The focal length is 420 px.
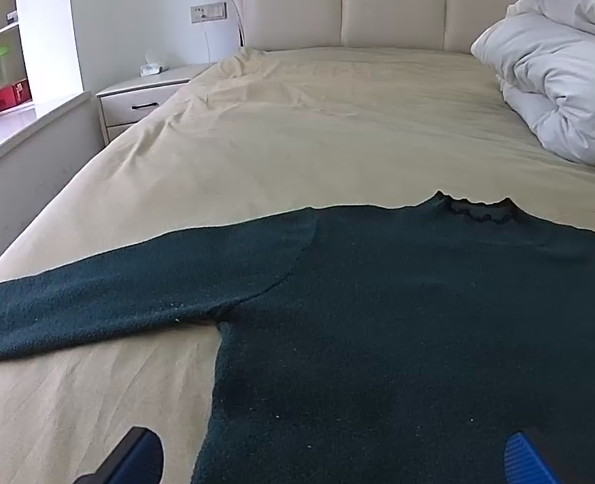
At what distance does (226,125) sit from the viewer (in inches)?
28.06

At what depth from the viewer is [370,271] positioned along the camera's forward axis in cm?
33.8

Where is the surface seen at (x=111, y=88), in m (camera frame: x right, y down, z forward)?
(-0.859, -0.735, 1.717)

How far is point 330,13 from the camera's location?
1591 mm

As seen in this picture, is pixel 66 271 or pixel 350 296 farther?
pixel 66 271

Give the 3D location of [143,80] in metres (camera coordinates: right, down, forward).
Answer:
(-0.702, -0.755, 1.726)

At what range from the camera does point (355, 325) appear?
0.938ft

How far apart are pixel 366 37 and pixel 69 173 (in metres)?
1.33

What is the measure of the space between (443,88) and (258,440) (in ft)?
3.48

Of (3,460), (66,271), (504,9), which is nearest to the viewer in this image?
(3,460)

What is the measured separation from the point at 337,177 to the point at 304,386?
0.32m

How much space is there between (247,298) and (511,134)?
650mm

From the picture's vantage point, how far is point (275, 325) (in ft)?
0.94

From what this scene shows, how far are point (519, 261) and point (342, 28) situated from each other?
1.57 metres

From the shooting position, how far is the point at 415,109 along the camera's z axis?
0.80 metres

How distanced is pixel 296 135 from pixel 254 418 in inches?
19.85

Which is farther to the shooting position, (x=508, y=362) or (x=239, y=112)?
(x=239, y=112)

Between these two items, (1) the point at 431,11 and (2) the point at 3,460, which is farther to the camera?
(1) the point at 431,11

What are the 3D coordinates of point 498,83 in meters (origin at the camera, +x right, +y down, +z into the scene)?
(0.610, -0.521, 1.136)

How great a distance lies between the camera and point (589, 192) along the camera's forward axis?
496 millimetres

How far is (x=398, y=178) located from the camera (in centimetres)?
51.2

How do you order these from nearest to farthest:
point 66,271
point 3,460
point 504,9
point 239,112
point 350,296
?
point 3,460, point 350,296, point 66,271, point 239,112, point 504,9

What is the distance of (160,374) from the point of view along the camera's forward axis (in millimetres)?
263
